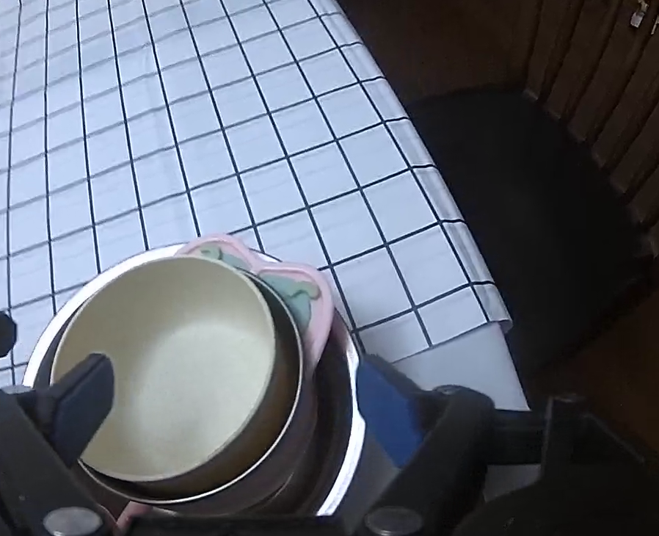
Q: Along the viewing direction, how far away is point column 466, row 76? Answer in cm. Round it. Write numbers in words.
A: one hundred thirty-nine centimetres
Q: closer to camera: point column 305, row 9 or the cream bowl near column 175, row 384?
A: the cream bowl near column 175, row 384
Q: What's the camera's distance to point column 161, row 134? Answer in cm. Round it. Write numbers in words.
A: forty-one centimetres
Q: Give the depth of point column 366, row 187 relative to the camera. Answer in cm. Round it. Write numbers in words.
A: thirty-seven centimetres
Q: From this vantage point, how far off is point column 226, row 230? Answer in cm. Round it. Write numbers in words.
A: thirty-seven centimetres
